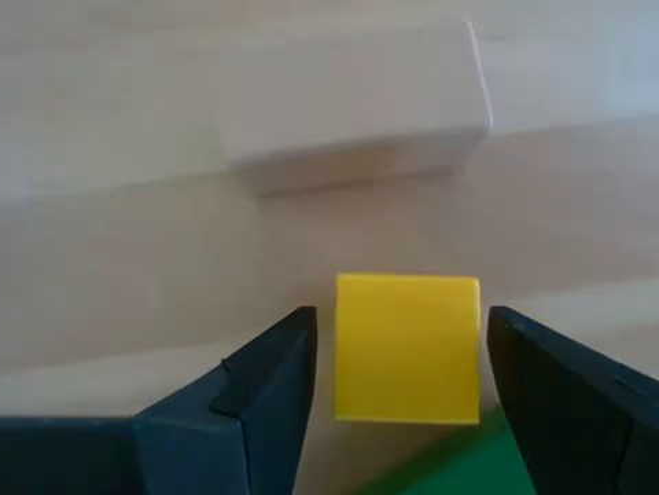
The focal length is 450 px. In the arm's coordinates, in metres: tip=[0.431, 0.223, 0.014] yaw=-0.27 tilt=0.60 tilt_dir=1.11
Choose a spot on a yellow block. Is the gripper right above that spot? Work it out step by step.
Yellow block: pixel (407, 347)
Where the gripper would land: (396, 329)
Error right in the image ~ -0.002 m
Error up in the image ~ -0.005 m
Image right, in the arm's axes = (cos(yaw), sin(yaw)) = (cos(-0.27), sin(-0.27)) = (0.964, -0.267)
Image up, in the arm's axes = (-sin(yaw), cos(yaw)) = (0.267, 0.964)
Move = error right * image right + error up * image up = -0.002 * (0.964, -0.267) + (-0.005) * (0.267, 0.964) = (-0.003, -0.004) m
New position = tip + move = (0.431, 0.223) + (-0.003, -0.004) = (0.428, 0.219) m
Distance to move = sqrt((-0.003)**2 + (-0.004)**2) = 0.005 m
Lined up (within 0.02 m)? 0.005 < 0.02, so yes
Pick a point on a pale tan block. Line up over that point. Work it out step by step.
Pale tan block: pixel (352, 117)
Where the gripper would land: (396, 329)
Error right in the image ~ -0.014 m
Error up in the image ~ 0.046 m
Image right, in the arm's axes = (cos(yaw), sin(yaw)) = (cos(-0.27), sin(-0.27)) = (0.964, -0.267)
Image up, in the arm's axes = (-sin(yaw), cos(yaw)) = (0.267, 0.964)
Move = error right * image right + error up * image up = -0.014 * (0.964, -0.267) + 0.046 * (0.267, 0.964) = (-0.001, 0.048) m
New position = tip + move = (0.431, 0.223) + (-0.001, 0.048) = (0.430, 0.271) m
Distance to move = sqrt((-0.001)**2 + 0.048**2) = 0.048 m
Already lined up (within 0.02 m)? 0.048 >= 0.02, so no
